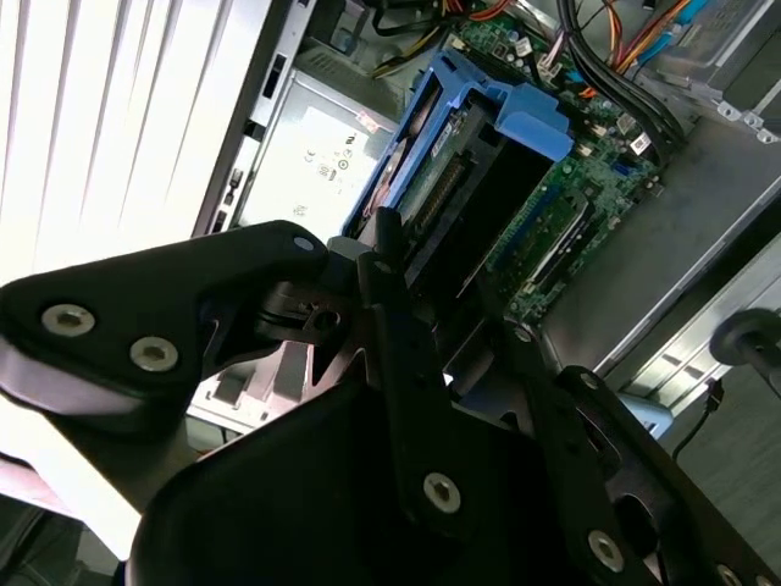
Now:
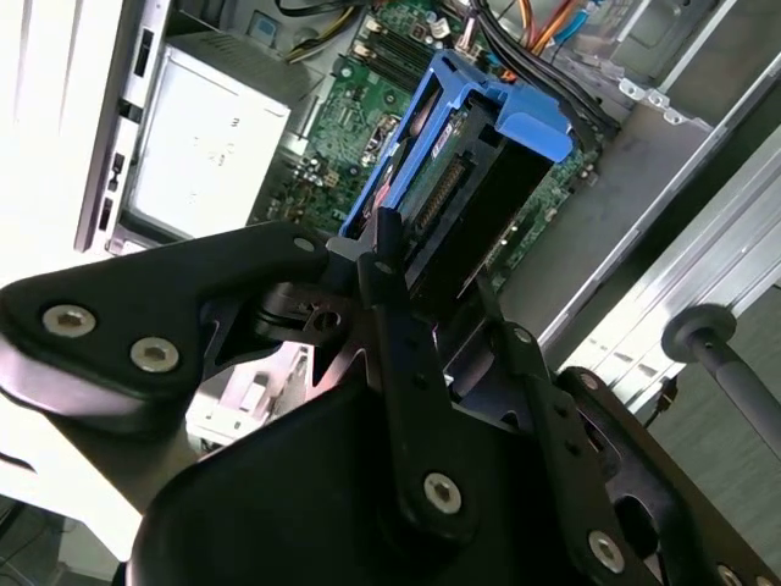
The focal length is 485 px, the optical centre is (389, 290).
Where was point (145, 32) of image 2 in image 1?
[278, 57]
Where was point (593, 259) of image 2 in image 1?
[672, 268]
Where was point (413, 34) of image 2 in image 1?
[494, 52]
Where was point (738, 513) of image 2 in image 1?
[751, 512]
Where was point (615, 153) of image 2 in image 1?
[682, 165]
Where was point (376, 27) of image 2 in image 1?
[462, 46]
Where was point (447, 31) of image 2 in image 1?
[529, 49]
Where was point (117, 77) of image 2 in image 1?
[247, 99]
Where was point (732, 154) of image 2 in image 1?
out of view
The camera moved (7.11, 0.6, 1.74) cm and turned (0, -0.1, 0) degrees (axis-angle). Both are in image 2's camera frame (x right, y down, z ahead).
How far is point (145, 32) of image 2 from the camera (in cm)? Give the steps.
Same point in image 1: (278, 57)
Lens distortion: small
Without the rotation = (278, 57) rotated by (0, 0.1, 0) degrees = (279, 57)
Disparity in x = 279 - 145 = 134 px
Pixels from centre = 279 - 389 = -110 px
Depth = (focal length * move right - pixels from centre * move ahead) / disparity = (485 * 7.11 - (-110) * 1.74) / 134 = (3448.35 - (-191.4)) / 134 = 3639.75 / 134 = 27.2 cm
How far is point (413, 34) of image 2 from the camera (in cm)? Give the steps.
Same point in image 1: (494, 52)
Lens distortion: small
Without the rotation = (494, 52) rotated by (0, 0.1, 0) degrees = (495, 52)
Disparity in x = 495 - 413 = 82 px
Pixels from centre = 495 - 389 = 106 px
Depth = (focal length * move right - pixels from centre * move ahead) / disparity = (485 * 7.11 - 106 * 1.74) / 82 = (3448.35 - 184.44) / 82 = 3263.91 / 82 = 39.8 cm
